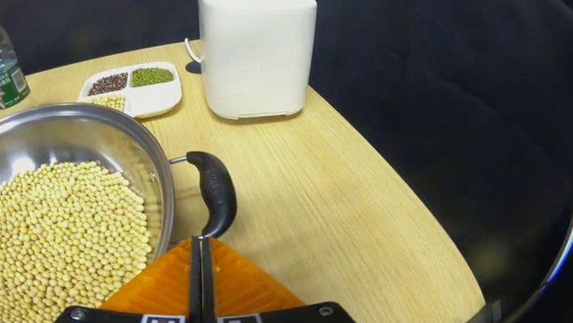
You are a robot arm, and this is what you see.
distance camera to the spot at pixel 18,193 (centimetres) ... 16.8
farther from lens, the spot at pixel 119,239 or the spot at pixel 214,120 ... spot at pixel 214,120
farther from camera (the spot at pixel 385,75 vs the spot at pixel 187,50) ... spot at pixel 385,75
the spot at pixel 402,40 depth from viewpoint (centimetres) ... 57.6
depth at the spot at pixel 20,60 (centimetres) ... 36.2
